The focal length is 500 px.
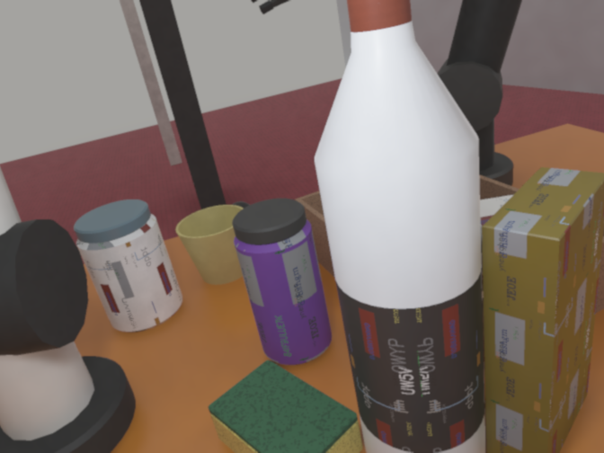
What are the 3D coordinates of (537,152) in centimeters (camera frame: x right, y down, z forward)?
(38.7, -12.2, 82.6)

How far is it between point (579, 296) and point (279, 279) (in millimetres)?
222

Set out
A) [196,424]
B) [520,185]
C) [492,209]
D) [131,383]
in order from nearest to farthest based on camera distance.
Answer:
[196,424] < [492,209] < [131,383] < [520,185]

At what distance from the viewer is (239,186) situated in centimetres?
284.4

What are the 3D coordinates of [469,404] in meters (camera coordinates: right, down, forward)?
(0.104, 0.111, 0.312)

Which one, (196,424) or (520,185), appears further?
(520,185)

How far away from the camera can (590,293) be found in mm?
329

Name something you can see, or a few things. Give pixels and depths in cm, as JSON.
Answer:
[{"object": "sponge", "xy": [283, 416], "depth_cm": 37.1}, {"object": "box", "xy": [541, 307], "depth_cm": 27.5}, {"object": "cup", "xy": [214, 247], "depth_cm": 59.4}, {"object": "jar", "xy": [128, 264], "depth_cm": 52.6}]

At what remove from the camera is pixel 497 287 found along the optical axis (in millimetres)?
288

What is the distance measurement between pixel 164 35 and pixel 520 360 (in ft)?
7.352

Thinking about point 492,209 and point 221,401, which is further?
point 492,209

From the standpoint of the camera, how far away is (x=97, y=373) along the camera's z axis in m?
0.458

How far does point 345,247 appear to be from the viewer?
0.272m

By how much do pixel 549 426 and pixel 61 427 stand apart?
1.199ft

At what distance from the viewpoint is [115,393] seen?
0.429 m

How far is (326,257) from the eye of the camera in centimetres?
59.9

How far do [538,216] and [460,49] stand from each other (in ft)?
1.452

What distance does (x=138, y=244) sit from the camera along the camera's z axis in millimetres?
526
